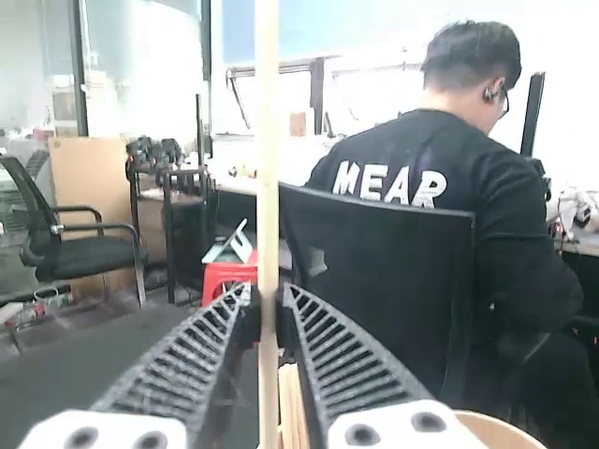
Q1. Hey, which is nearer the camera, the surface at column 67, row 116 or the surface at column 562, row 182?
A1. the surface at column 562, row 182

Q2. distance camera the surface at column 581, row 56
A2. 1.5 metres

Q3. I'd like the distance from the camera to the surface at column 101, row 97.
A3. 2.3 metres

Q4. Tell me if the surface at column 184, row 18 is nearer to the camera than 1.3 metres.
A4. no

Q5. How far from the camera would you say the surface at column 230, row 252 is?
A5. 1.8 metres

